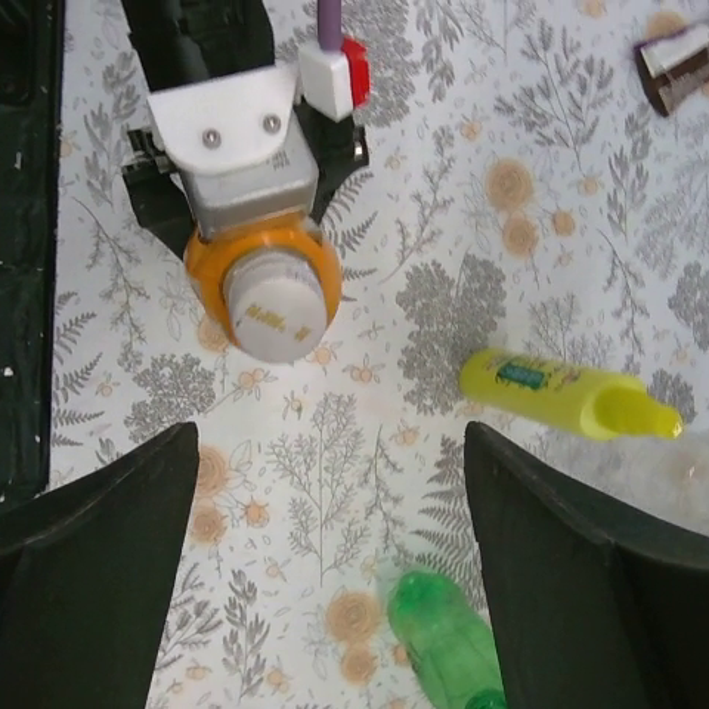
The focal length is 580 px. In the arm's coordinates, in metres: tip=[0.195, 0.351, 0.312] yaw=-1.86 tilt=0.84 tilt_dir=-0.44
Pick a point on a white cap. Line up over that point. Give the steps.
White cap: at (273, 296)
Spot straight below the gripper: (272, 369)
Gap right in the picture ≈ -0.013 m
Gap up in the picture ≈ 0.037 m
Picture right, in the arm's axes = (cos(yaw), sin(yaw)) = (cos(-1.86), sin(-1.86)) = (-0.285, -0.958)
Picture up, in the arm's axes = (-sin(yaw), cos(yaw)) = (0.958, -0.285)
Move = gap right × picture right + gap up × picture up = -0.013 × (-0.285, -0.958) + 0.037 × (0.958, -0.285) = (0.039, 0.002) m
Target = tip + move = (0.195, 0.351) + (0.039, 0.002) = (0.234, 0.353) m
Distance to move = √(0.039² + 0.002²) = 0.039 m
Lined up before the move (within 0.02 m)? 0.039 ≥ 0.02, so no
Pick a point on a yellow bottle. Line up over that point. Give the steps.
Yellow bottle: at (598, 405)
Spot straight below the gripper: (272, 369)
Gap right in the picture ≈ 0.159 m
Gap up in the picture ≈ -0.010 m
Picture right, in the arm's axes = (cos(yaw), sin(yaw)) = (cos(-1.86), sin(-1.86)) = (-0.285, -0.958)
Picture up, in the arm's axes = (-sin(yaw), cos(yaw)) = (0.958, -0.285)
Move = gap right × picture right + gap up × picture up = 0.159 × (-0.285, -0.958) + (-0.010) × (0.958, -0.285) = (-0.055, -0.149) m
Target = tip + move = (0.195, 0.351) + (-0.055, -0.149) = (0.140, 0.202) m
Distance to move = √((-0.055)² + (-0.149)²) = 0.159 m
Lined up before the move (within 0.02 m)? 0.159 ≥ 0.02, so no
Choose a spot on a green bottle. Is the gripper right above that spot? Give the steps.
Green bottle: at (445, 635)
Spot straight below the gripper: (272, 369)
Gap right in the picture ≈ 0.109 m
Gap up in the picture ≈ -0.173 m
Picture right, in the arm's axes = (cos(yaw), sin(yaw)) = (cos(-1.86), sin(-1.86)) = (-0.285, -0.958)
Picture up, in the arm's axes = (-sin(yaw), cos(yaw)) = (0.958, -0.285)
Move = gap right × picture right + gap up × picture up = 0.109 × (-0.285, -0.958) + (-0.173) × (0.958, -0.285) = (-0.197, -0.055) m
Target = tip + move = (0.195, 0.351) + (-0.197, -0.055) = (-0.002, 0.296) m
Distance to move = √((-0.197)² + (-0.055)²) = 0.205 m
Lined up (within 0.02 m)? 0.205 ≥ 0.02, so no
